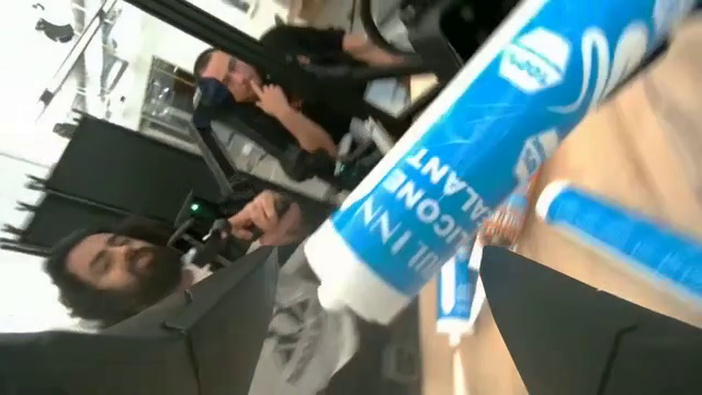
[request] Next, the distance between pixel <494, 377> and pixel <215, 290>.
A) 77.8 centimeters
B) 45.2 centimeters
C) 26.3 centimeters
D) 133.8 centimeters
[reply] B)
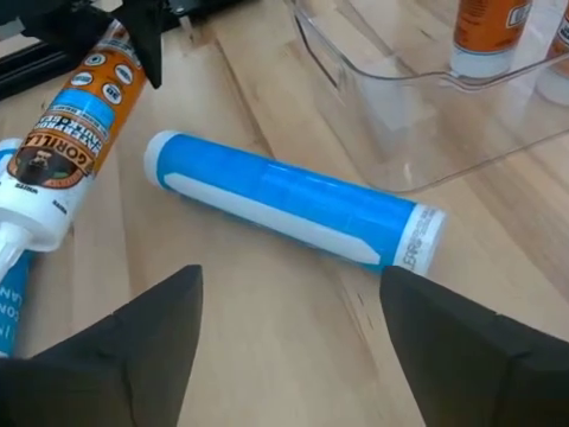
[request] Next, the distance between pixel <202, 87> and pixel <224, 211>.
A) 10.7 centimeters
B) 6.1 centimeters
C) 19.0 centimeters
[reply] C)
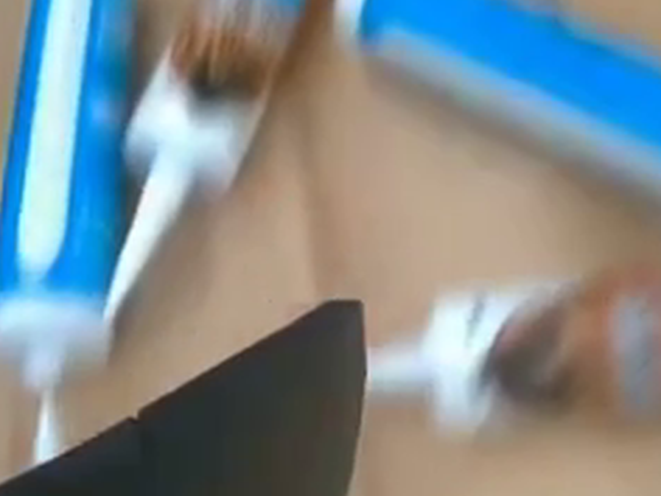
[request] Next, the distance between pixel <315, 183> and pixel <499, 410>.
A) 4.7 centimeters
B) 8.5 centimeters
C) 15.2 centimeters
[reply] C)
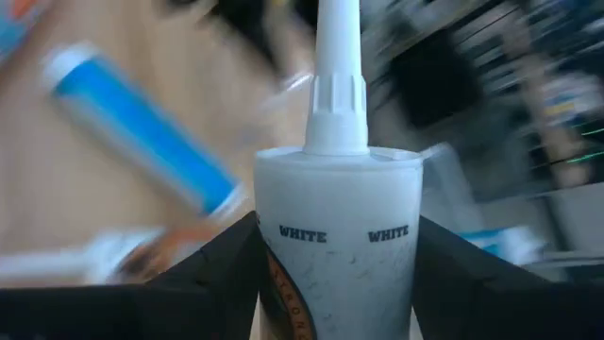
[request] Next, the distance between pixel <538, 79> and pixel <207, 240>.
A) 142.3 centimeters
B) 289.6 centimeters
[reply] B)
